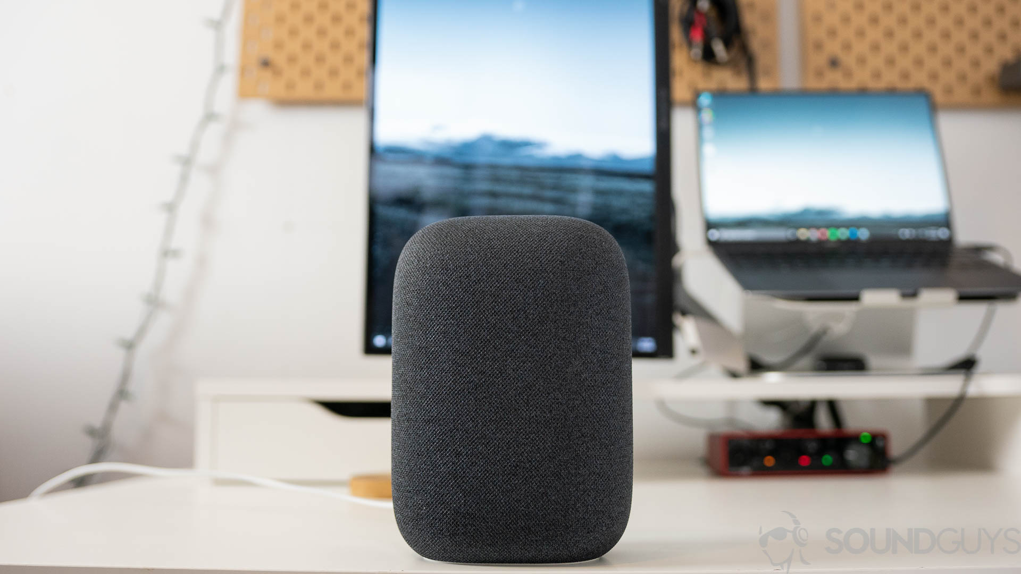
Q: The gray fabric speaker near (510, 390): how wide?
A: About 11.7 cm.
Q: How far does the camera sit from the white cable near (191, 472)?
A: About 65.3 cm.
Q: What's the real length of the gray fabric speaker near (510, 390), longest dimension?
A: About 17.2 cm.
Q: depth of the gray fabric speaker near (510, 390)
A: About 45.5 cm.
